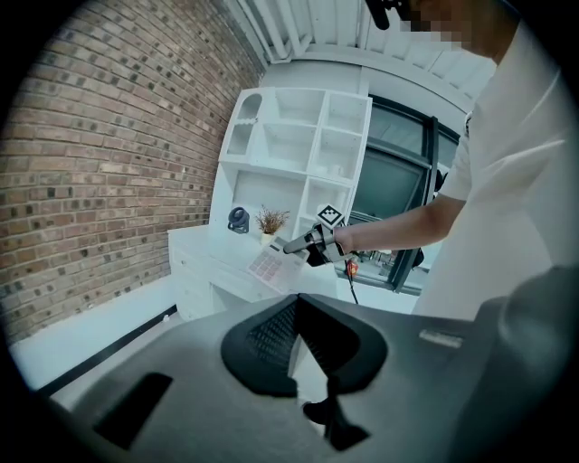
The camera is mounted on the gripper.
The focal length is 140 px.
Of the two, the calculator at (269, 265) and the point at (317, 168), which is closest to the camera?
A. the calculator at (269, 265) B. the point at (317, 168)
A.

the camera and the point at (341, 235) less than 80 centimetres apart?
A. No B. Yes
B.

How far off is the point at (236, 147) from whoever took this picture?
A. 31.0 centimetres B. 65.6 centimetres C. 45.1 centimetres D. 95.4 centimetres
D.

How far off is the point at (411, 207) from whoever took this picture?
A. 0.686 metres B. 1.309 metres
B.

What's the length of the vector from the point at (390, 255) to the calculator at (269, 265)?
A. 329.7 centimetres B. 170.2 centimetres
B.

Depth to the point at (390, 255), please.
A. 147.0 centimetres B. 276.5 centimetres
A.

